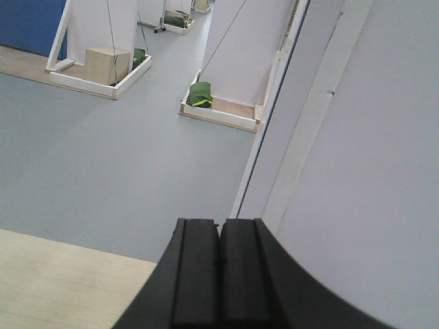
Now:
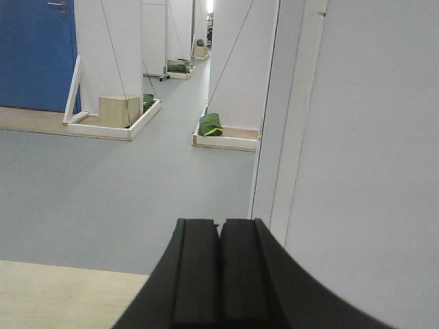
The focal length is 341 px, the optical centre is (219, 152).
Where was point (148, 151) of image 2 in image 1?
[132, 114]
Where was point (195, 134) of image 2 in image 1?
[183, 103]
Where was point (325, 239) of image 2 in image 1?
hidden
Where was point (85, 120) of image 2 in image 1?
[69, 69]
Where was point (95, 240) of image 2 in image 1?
[66, 209]
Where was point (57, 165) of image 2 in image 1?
[35, 118]
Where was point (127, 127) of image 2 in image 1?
[113, 85]
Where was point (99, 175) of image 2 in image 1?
[77, 136]
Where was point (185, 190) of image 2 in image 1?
[165, 164]
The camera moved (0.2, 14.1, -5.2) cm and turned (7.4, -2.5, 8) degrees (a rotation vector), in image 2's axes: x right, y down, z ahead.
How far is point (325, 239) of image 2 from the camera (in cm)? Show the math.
Match in image 1: hidden, so can't triangulate
Depth by eye ~ 58.4 cm
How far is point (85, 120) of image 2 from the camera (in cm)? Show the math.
Match in image 1: (69, 69)
Lens distortion: small
With the camera's turn undone = (69, 69) rotated by (-7.4, 2.5, -8) degrees = (82, 135)
Shift in y = 135 - 120 = 15 px
Pixels from centre = 135 - 152 = -17 px
Depth = (focal length * move down - pixels from centre * move ahead) / shift = (341 * 14.1 - (-17) * (-5.2)) / 15 = (4808.1 - 88.4) / 15 = 4719.7 / 15 = 314.6 cm
